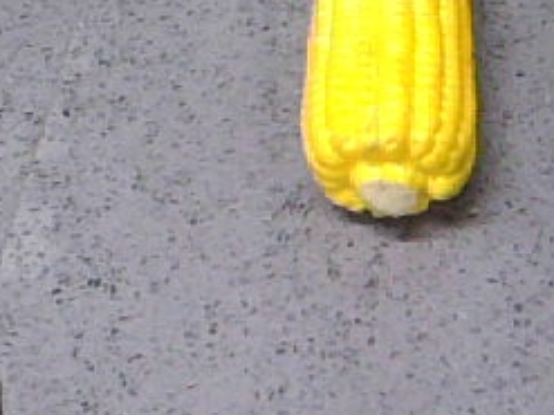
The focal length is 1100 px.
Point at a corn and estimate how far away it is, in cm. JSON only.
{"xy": [391, 102], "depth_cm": 30.6}
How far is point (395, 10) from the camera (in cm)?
32.9
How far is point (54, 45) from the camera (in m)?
0.383
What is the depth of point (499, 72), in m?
0.375
